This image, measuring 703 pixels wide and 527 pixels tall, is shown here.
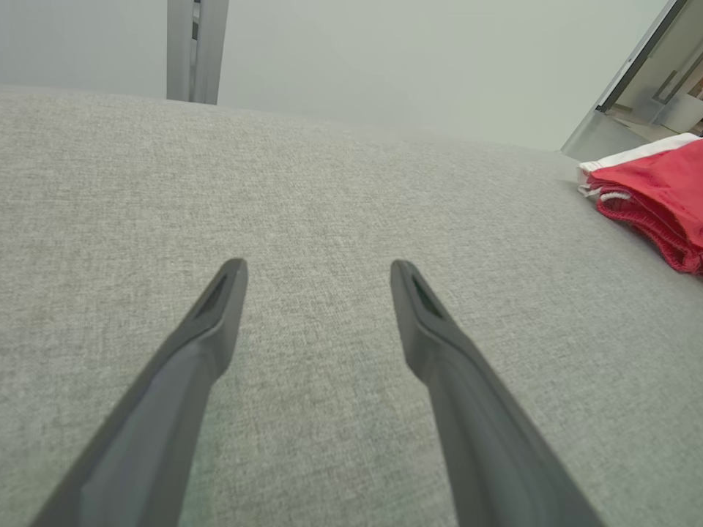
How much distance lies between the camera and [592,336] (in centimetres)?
19.8

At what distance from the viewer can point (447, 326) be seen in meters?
0.08

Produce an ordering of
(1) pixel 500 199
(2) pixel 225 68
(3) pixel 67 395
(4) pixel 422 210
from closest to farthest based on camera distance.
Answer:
(3) pixel 67 395, (4) pixel 422 210, (1) pixel 500 199, (2) pixel 225 68

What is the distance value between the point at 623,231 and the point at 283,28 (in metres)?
0.51

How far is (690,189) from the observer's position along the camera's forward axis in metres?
0.32

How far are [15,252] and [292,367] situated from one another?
10.6 cm

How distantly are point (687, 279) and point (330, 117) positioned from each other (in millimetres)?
547

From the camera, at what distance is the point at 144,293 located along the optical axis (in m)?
0.12

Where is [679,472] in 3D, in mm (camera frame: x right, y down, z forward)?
(136, 87, 157)

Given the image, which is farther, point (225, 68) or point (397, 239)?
point (225, 68)

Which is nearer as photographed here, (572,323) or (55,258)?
(55,258)

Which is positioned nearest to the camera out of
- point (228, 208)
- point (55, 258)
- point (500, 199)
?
point (55, 258)

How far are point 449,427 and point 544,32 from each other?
36.31 inches

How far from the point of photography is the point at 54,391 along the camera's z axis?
0.09 meters

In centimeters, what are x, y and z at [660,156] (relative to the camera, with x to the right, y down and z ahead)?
(29.0, -10.1, 35.5)

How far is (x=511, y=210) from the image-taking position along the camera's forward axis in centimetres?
28.3

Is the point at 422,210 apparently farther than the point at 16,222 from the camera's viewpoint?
Yes

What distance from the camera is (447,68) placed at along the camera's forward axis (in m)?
0.70

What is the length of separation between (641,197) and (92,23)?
63.3 cm

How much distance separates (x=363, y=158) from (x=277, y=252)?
138mm

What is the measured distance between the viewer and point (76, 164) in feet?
0.50

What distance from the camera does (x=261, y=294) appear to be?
0.14 m

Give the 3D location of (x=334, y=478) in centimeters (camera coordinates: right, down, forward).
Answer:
(-0.5, 6.1, 10.2)
